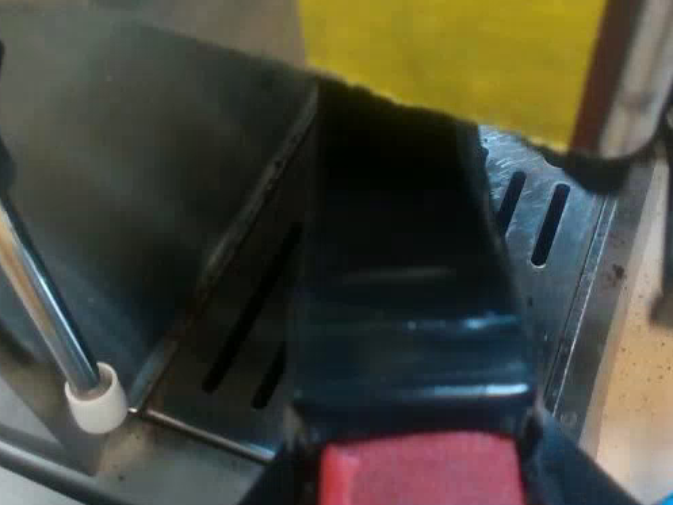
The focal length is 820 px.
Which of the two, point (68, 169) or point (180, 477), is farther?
point (180, 477)

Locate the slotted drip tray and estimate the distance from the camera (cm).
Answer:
[573,255], 26.7 cm

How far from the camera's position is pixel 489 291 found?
3.48 inches

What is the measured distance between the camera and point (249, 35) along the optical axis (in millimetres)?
75

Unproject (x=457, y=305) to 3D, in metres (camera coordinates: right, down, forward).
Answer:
(0.013, 0.006, 0.087)

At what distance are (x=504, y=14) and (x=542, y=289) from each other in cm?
20.8

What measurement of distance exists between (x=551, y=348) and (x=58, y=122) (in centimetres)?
15.3

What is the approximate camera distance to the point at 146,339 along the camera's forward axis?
24.7 cm

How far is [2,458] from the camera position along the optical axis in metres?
0.242

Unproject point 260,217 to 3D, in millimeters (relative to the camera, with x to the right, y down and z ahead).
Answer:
(-26, -12, 280)

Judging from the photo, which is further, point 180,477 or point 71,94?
point 180,477

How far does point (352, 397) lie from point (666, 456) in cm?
23.9

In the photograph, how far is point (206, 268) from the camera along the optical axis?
268 millimetres

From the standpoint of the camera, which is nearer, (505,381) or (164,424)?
(505,381)

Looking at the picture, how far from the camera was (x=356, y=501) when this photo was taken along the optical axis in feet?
0.262

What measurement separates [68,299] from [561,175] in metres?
0.172

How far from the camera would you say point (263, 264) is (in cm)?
26.9

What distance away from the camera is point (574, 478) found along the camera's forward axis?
0.291 feet

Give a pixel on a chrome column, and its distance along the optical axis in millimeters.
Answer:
(39, 295), 173 millimeters
